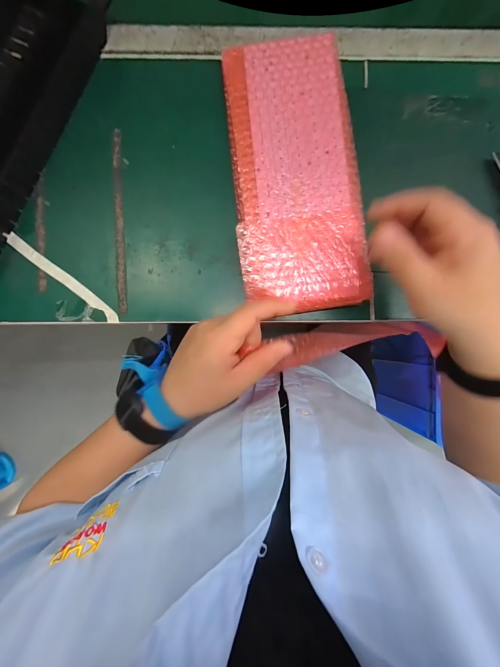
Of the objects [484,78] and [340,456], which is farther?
[484,78]

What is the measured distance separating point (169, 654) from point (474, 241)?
0.845 feet

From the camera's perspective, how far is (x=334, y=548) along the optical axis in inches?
5.48

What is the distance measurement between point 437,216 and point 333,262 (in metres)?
0.095

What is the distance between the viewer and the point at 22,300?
0.919ft

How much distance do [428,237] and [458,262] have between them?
26 millimetres

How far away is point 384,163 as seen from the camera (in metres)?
0.284

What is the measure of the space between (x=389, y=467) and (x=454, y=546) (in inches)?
1.73

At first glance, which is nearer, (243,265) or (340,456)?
(340,456)

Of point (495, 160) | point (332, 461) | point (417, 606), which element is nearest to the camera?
point (417, 606)

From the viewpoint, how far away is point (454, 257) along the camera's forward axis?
176 mm

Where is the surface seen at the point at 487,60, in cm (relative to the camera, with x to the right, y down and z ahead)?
(27.5, -31.5, 29.8)

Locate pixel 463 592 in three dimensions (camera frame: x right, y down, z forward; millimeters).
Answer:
(100, 121, 121)

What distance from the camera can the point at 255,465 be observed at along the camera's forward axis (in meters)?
0.166

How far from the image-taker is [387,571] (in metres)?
0.129

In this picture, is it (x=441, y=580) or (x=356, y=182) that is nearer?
(x=441, y=580)

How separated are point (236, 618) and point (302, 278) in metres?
0.242

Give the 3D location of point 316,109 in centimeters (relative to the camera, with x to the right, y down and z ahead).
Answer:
(6.9, -23.4, 26.9)

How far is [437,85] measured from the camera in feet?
0.967

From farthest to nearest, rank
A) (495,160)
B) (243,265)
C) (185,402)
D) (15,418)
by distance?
(15,418), (495,160), (243,265), (185,402)

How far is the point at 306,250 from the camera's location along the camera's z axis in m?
0.263

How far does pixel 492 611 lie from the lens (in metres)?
0.116

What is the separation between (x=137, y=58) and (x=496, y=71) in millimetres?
412
